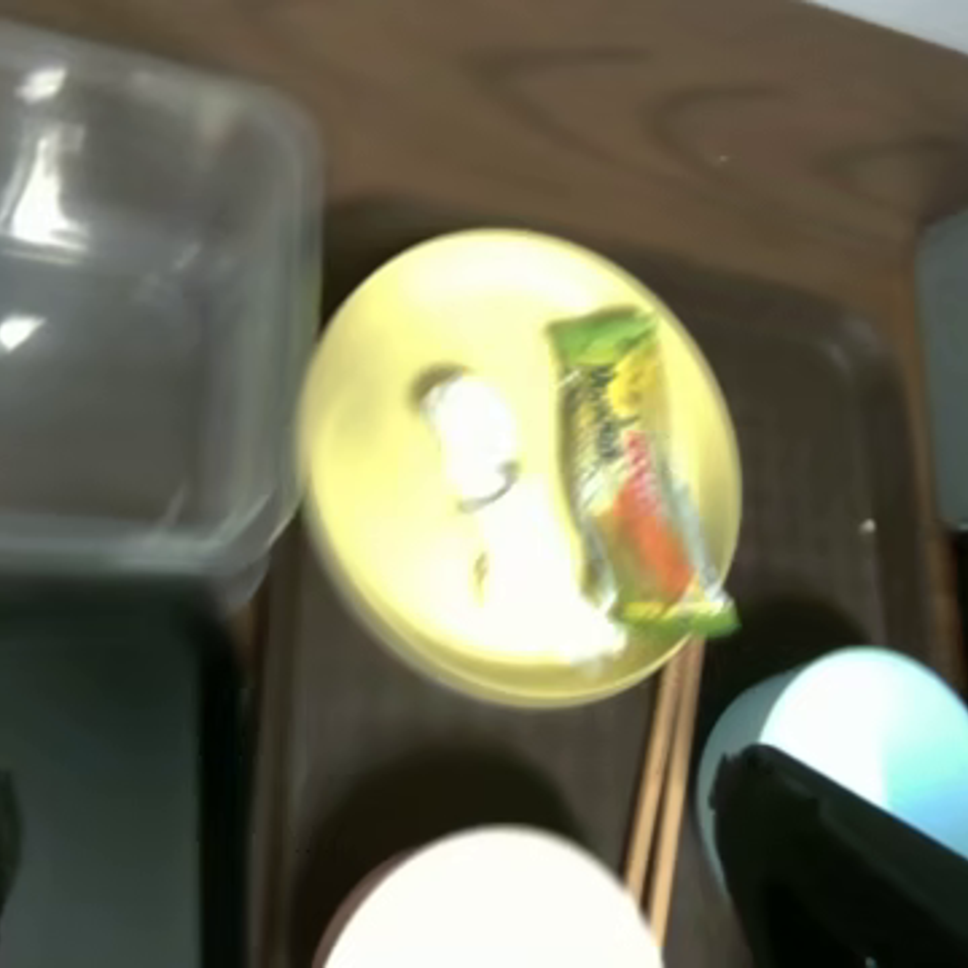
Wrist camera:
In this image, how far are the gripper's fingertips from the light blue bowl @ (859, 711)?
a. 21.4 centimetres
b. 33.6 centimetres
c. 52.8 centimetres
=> b. 33.6 centimetres
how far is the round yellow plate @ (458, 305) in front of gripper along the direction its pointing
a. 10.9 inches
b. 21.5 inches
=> a. 10.9 inches
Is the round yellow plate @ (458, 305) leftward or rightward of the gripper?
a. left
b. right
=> b. right
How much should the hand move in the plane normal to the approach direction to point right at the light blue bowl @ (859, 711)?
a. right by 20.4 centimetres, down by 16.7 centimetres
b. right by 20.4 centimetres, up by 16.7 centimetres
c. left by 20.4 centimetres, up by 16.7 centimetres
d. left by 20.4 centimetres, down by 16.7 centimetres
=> a. right by 20.4 centimetres, down by 16.7 centimetres
